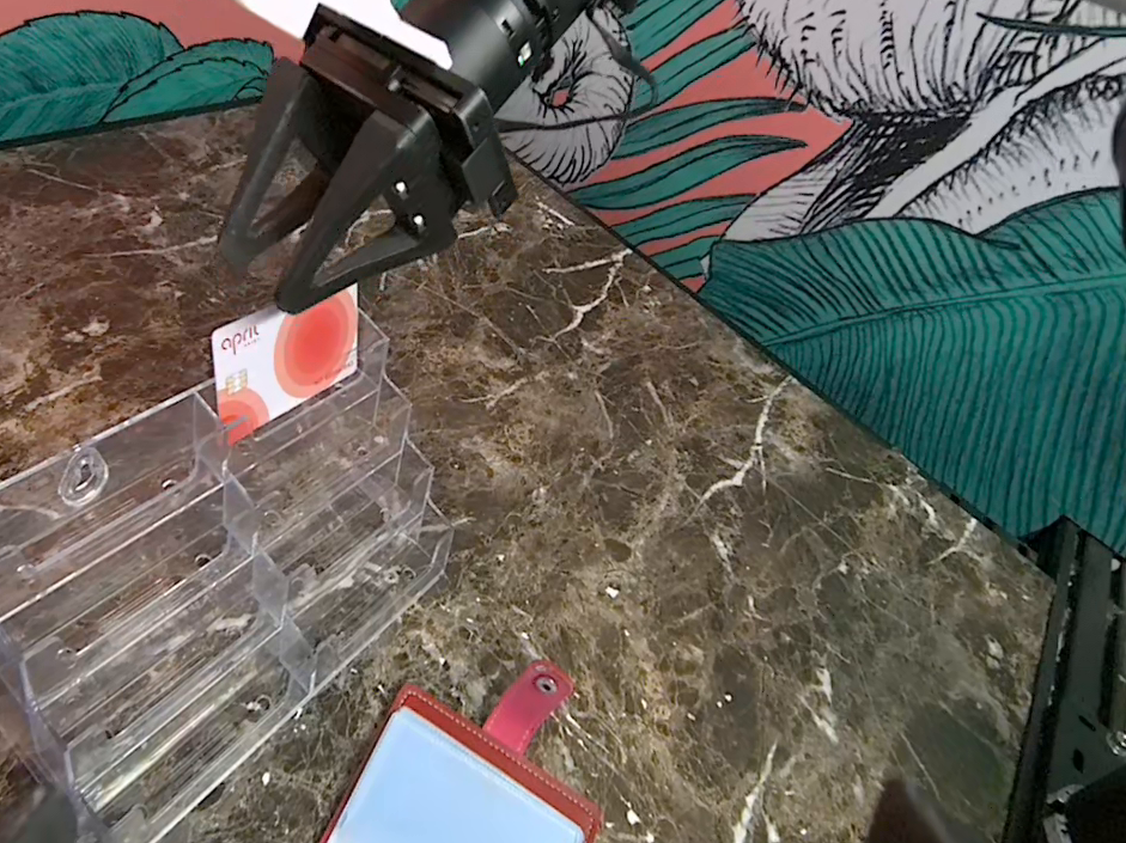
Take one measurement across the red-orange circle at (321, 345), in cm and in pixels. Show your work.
Physical size ≈ 4.5 cm
Edges: (275, 367), (356, 330)
Size in pixels = √((356 − 275)² + (367 − 330)²) = 89 px
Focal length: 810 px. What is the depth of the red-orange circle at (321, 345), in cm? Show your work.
Distance from the camera = focal length × physical size / size in pixels = 810 × 4.5 / 89 = 41.0 cm
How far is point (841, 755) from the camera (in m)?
0.436
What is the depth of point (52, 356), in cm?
44.4
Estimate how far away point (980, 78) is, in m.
0.604
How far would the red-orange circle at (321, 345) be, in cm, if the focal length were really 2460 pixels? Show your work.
Distance from the camera = focal length × physical size / size in pixels = 2460 × 4.5 / 89 = 124.4 cm
